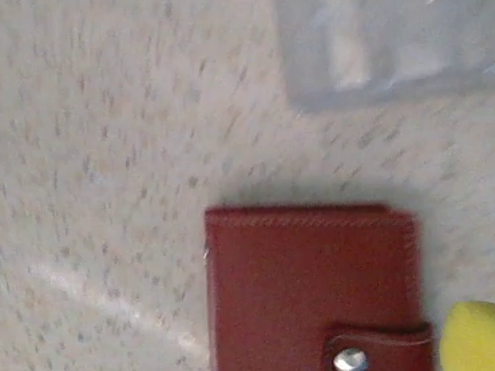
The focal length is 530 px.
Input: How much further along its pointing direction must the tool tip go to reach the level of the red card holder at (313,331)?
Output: 0.07 meters
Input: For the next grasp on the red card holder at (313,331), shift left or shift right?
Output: right
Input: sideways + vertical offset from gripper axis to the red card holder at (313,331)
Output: right 0.05 meters; down 0.08 meters
